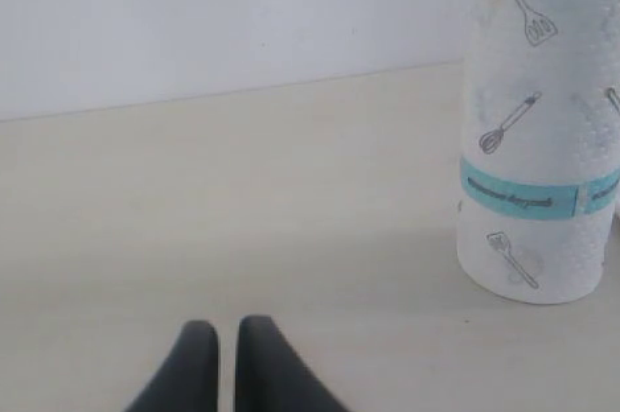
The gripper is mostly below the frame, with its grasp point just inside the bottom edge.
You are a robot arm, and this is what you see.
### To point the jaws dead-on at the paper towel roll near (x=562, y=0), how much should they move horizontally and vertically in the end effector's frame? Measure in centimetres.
14.2 centimetres to the right; 6.2 centimetres up.

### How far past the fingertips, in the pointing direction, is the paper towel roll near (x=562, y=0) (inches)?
7.7 inches.

